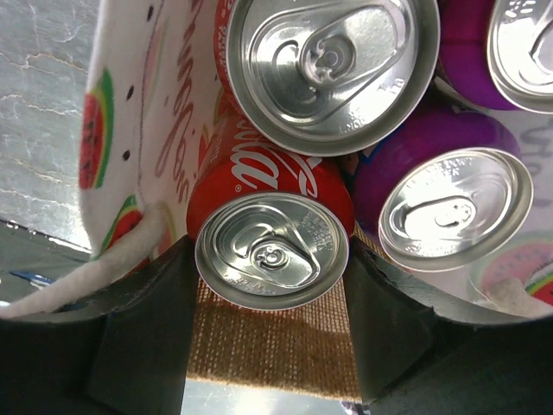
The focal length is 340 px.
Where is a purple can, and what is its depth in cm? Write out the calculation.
Position in the image: (442, 190)
Edges: (370, 236), (515, 140)
Size in the image = sqrt((515 - 370)^2 + (236 - 140)^2) = 174 px
True size ≈ 5.7 cm
Depth = focal length * true size / size in the image = 340 * 5.7 / 174 = 11.1 cm
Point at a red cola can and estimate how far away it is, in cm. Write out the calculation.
Position in the image: (271, 220)
Edges: (193, 192), (347, 250)
Size in the image = sqrt((347 - 193)^2 + (250 - 192)^2) = 165 px
True size ≈ 6.1 cm
Depth = focal length * true size / size in the image = 340 * 6.1 / 165 = 12.6 cm
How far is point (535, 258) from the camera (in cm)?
13.6
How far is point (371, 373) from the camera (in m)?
0.105
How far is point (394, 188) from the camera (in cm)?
11.0
